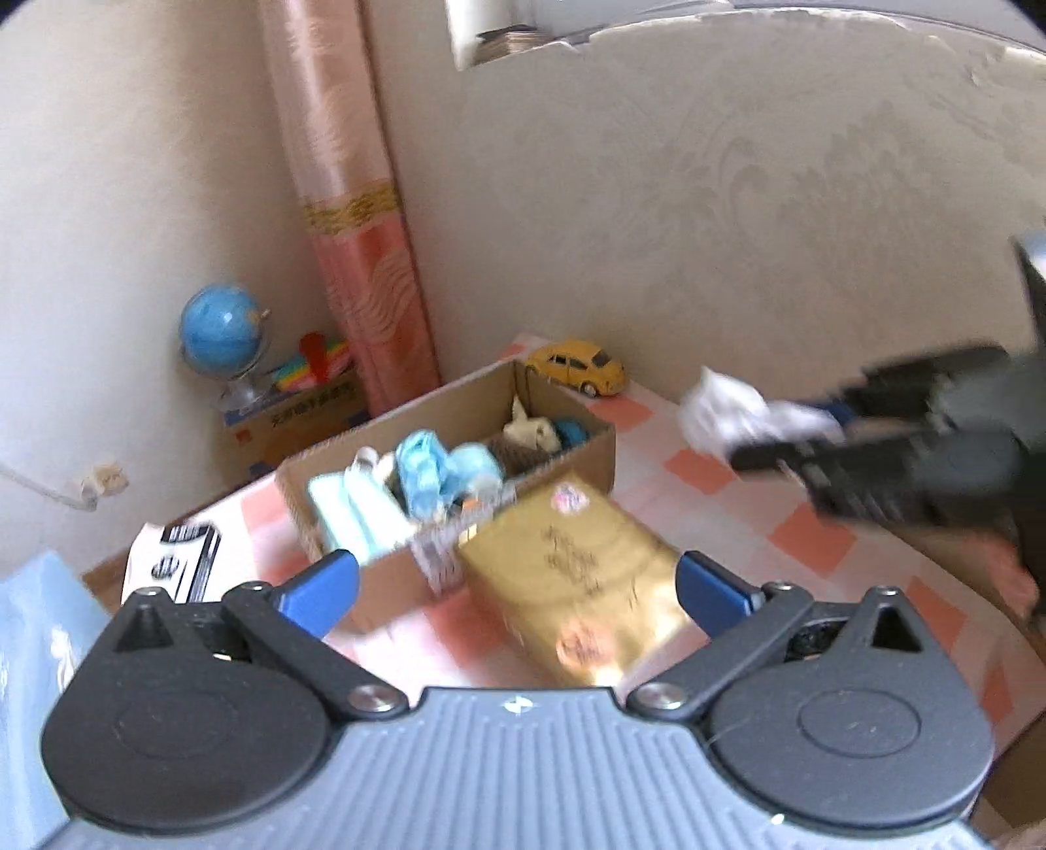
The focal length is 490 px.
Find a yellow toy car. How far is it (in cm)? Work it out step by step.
Location: (579, 367)
Edge pixels: (541, 346), (626, 387)
Size in pixels = √((626 - 541)² + (387 - 346)²) = 94 px
True size ≈ 10.3 cm
Depth = focal length · true size / size in pixels = 490 · 10.3 / 94 = 53.7 cm
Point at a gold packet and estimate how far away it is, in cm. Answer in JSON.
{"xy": [582, 576], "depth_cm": 25.2}
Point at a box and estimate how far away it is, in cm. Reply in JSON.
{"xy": [589, 458], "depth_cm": 34.1}
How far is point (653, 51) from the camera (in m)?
0.289
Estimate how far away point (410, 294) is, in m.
0.895
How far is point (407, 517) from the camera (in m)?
0.335
